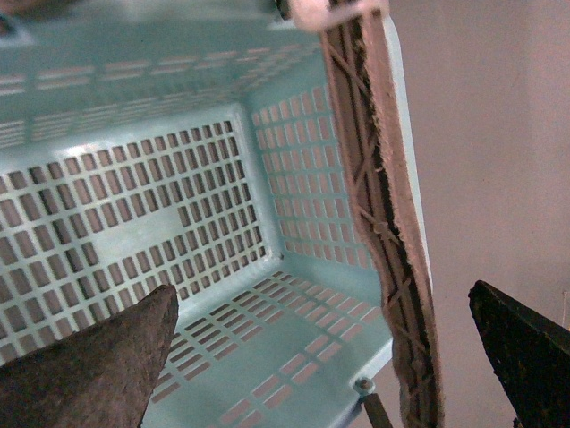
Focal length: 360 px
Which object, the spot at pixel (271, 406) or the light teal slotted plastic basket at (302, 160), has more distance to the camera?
The light teal slotted plastic basket at (302, 160)
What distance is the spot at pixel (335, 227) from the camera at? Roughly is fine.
0.37 m
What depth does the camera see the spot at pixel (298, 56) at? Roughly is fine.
0.29 m
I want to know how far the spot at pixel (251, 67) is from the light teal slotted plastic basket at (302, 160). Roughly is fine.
0.12 m
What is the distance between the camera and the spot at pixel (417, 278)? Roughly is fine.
0.09 m
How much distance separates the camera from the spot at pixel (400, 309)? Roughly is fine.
0.10 m
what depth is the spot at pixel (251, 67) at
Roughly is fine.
0.28 m
